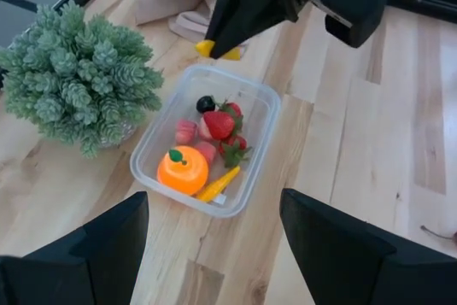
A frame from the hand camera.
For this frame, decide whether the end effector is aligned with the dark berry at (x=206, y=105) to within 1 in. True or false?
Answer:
true
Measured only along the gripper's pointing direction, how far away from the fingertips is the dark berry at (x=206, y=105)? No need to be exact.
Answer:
Looks like 26 cm.
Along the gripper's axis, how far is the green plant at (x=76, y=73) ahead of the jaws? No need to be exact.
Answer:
15 cm forward.
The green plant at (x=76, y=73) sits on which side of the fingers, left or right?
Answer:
I'd say left.
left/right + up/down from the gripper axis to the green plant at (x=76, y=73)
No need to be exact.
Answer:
The gripper should go 11 cm left and 4 cm up.
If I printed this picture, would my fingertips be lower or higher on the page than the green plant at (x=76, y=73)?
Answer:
In the picture, the fingertips appear lower than the green plant at (x=76, y=73).
